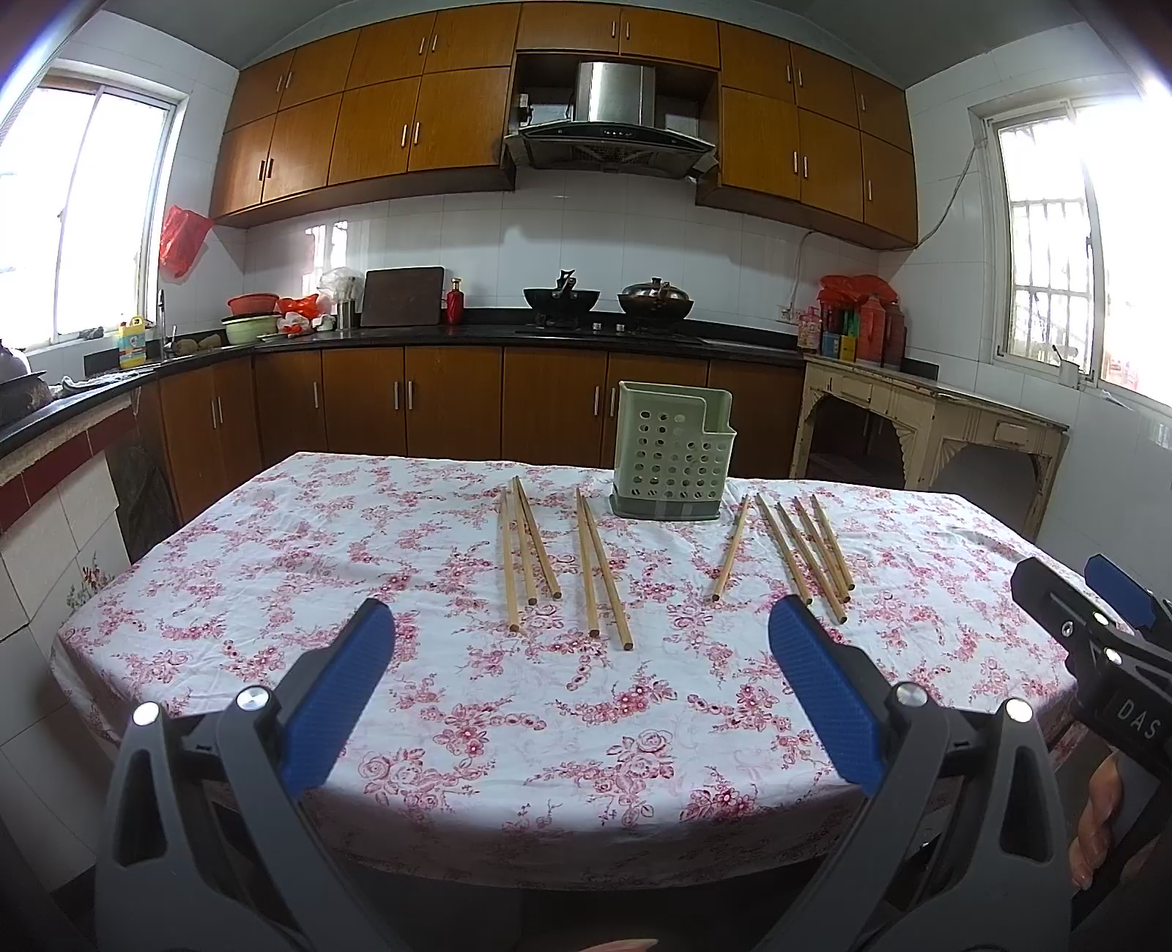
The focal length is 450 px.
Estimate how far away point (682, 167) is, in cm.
164.3
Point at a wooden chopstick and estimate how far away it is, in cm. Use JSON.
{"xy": [770, 520], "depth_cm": 51.0}
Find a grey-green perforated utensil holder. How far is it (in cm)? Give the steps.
Pixel: (673, 444)
Endpoints: (616, 448), (730, 457)
Apparent span = sqrt((730 - 616)^2 + (457 - 448)^2) = 114 px
Physical span: about 12.8 cm
Distance from the camera = focal length * physical span / apparent span = 450 * 12.8 / 114 = 50.5 cm
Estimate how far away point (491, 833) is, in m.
0.164
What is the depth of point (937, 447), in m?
0.868
